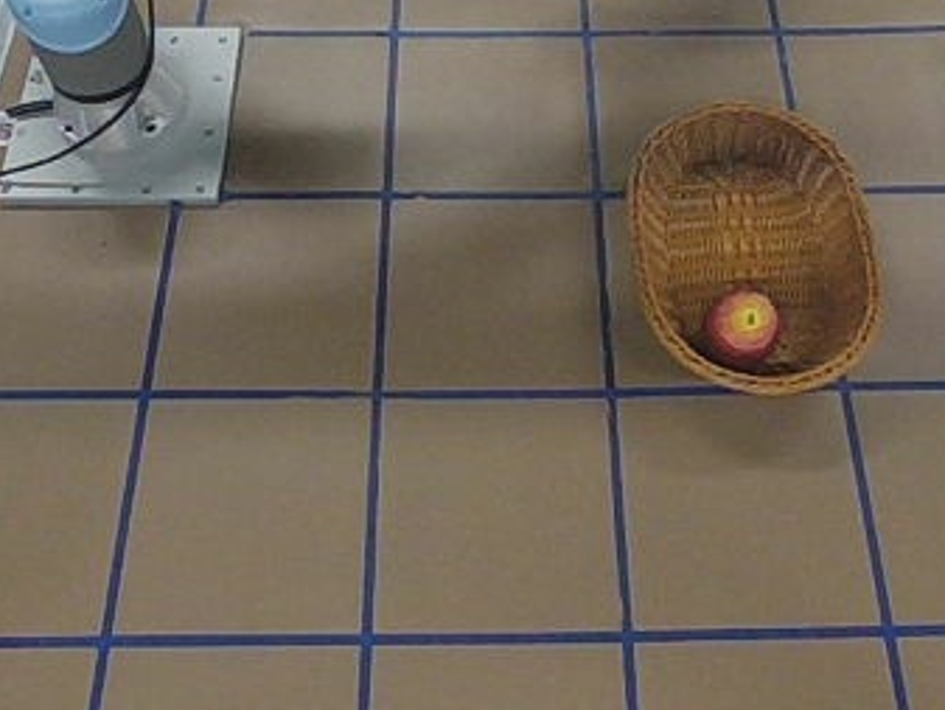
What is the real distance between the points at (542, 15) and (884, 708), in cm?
85.2
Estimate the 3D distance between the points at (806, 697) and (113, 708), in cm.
61.4
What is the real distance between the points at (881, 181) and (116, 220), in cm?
86.9
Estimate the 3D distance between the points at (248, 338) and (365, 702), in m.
0.383
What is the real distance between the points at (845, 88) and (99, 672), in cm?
102.1
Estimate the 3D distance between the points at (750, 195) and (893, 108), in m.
0.230
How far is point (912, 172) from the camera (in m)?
1.188
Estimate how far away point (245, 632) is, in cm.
94.9
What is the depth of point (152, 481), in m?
1.019
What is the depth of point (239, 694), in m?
0.924
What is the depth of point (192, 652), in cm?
93.9
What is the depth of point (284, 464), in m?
1.027
